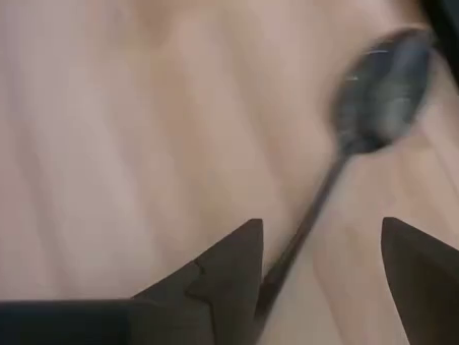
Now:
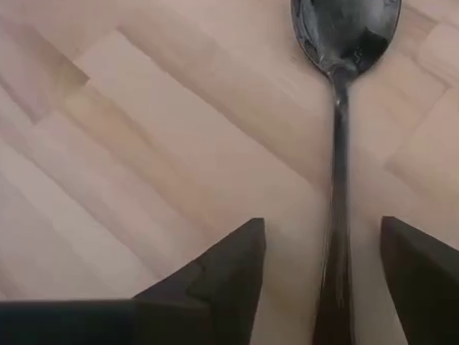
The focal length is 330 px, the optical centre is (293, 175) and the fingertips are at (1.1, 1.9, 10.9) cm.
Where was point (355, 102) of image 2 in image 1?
[351, 170]
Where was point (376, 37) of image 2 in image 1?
[384, 135]
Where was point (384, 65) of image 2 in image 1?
[382, 154]
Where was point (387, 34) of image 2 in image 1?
[396, 137]
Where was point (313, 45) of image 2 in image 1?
[342, 120]
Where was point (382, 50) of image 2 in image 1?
[385, 144]
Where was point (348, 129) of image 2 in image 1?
[336, 185]
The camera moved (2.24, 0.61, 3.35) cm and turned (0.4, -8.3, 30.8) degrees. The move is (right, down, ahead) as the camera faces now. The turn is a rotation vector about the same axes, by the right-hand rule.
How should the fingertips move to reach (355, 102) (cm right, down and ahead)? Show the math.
In image 1: (351, 170)
Lens distortion: small
Without the rotation = (351, 170) rotated by (-0.4, 8.3, -30.8) degrees = (389, 129)
Parallax in x = 389 - 355 = 34 px
Pixels from centre = 389 - 293 = 96 px
Depth = (focal length × move right - pixels from centre × move ahead) / parallax = (330 × 2.24 - 96 × 3.35) / 34 = (739.2 - 321.6) / 34 = 417.6 / 34 = 12.3 cm
Right of the camera = (x - centre x) × depth / focal length = (355 - 293) × 12.3 / 330 = 2.3 cm
Down from the camera = (y - centre y) × depth / focal length = (102 - 175) × 12.3 / 330 = -2.7 cm
Offset = (right, down, depth) - fingertips = (2.3, -2.7, 12.3) - (1.1, 1.9, 10.9) = (1.2, -4.6, 1.4) cm
Between the fingers? no
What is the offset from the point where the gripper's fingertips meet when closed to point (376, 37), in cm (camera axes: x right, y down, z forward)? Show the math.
In image 1: (384, 135)
Lens distortion: small
Without the rotation = (384, 135) rotated by (-0.4, 8.3, -30.8) degrees = (400, 80)
Parallax in y = 80 - 37 = 43 px
Pixels from centre = 80 - 175 = -95 px
Depth = (focal length × move down - pixels from centre × move ahead) / parallax = (330 × 0.61 - (-95) × 3.35) / 43 = (201.3 - (-318.25)) / 43 = 519.55 / 43 = 12.1 cm
Right of the camera = (x - centre x) × depth / focal length = (376 - 293) × 12.1 / 330 = 3.0 cm
Down from the camera = (y - centre y) × depth / focal length = (37 - 175) × 12.1 / 330 = -5.1 cm
Offset = (right, down, depth) - fingertips = (3.0, -5.1, 12.1) - (1.1, 1.9, 10.9) = (1.9, -7.0, 1.2) cm
Between the fingers? no
